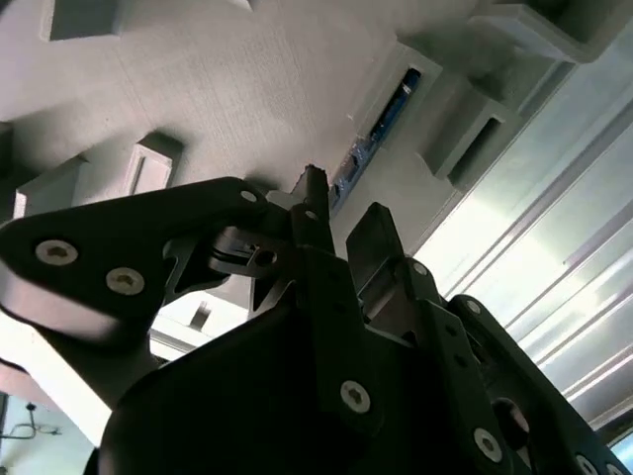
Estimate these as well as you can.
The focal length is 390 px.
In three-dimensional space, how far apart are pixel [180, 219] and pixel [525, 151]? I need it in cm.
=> approx. 15.8 centimeters
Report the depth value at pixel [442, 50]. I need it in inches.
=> approx. 6.1 inches
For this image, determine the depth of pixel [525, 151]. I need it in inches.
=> approx. 7.0 inches
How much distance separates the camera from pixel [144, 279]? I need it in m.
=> approx. 0.074 meters
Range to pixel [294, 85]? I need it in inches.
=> approx. 6.4 inches
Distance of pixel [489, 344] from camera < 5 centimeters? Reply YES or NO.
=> NO
